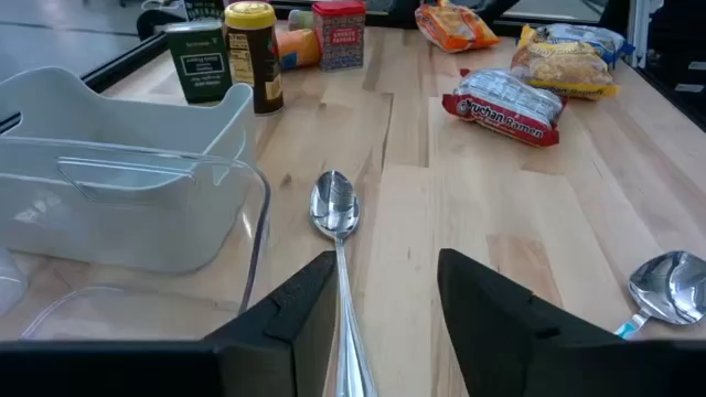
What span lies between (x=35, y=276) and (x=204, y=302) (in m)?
0.121

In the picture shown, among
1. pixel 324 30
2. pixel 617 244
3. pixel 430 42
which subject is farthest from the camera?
pixel 430 42

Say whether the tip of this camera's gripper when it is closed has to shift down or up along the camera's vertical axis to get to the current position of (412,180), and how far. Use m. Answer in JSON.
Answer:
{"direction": "up", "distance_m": 0.039}

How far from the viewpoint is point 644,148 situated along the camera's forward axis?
37.8cm

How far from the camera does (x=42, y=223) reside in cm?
22.6

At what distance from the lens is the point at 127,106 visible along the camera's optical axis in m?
0.304

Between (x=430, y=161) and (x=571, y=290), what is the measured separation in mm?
164

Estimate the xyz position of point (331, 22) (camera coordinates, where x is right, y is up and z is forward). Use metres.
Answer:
(-0.032, 0.233, 0.462)

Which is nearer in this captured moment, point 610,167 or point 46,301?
point 46,301

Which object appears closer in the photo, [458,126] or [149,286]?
[149,286]

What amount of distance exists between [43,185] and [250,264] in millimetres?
127

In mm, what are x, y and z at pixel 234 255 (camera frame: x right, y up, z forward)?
(-88, -38, 257)

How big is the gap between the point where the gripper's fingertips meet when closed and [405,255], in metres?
0.155

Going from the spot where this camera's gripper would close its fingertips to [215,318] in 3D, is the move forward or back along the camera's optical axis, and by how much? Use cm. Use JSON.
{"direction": "forward", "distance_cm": 11.0}

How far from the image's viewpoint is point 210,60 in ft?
1.299

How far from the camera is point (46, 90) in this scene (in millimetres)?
270

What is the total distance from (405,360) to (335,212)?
0.379 ft

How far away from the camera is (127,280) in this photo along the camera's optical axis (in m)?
0.239

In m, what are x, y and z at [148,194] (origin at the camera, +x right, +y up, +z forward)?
(-0.116, 0.004, 0.199)

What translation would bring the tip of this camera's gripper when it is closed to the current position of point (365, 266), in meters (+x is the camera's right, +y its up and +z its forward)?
(-0.003, -0.026, 0.142)

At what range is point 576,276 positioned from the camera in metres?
0.250

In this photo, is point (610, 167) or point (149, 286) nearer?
point (149, 286)

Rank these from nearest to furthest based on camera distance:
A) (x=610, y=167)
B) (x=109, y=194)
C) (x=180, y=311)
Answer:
(x=109, y=194) < (x=180, y=311) < (x=610, y=167)

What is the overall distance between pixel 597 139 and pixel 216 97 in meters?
0.435

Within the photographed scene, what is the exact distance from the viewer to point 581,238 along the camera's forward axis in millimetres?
278

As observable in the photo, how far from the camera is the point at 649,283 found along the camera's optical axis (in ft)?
0.758

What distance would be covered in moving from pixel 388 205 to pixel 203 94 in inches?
10.56
